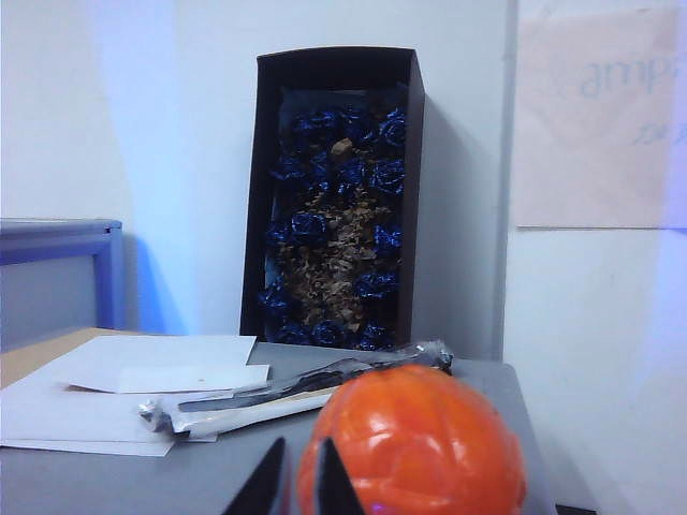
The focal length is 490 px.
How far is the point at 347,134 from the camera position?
0.683 meters

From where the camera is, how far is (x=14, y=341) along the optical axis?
0.634 metres

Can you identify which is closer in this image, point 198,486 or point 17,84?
point 198,486

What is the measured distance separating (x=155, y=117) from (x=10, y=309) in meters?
0.370

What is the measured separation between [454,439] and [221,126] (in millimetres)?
732

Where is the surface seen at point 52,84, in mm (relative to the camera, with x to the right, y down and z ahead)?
(-518, -299, 853)

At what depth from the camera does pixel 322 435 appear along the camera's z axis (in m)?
0.160

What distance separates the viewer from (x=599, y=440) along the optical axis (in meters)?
0.518

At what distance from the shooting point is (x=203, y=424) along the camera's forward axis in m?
0.271

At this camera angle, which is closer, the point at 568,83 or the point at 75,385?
the point at 75,385

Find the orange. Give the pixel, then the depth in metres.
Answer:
[413,445], 0.144 metres

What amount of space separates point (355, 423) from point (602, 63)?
1.554 feet

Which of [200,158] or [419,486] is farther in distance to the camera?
[200,158]

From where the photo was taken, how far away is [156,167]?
82.1 cm

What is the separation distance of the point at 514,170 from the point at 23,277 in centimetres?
62.4

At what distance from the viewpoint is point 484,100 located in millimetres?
692

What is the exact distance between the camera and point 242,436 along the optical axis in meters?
0.277

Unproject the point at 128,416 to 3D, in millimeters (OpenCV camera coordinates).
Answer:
(-133, 97, 294)
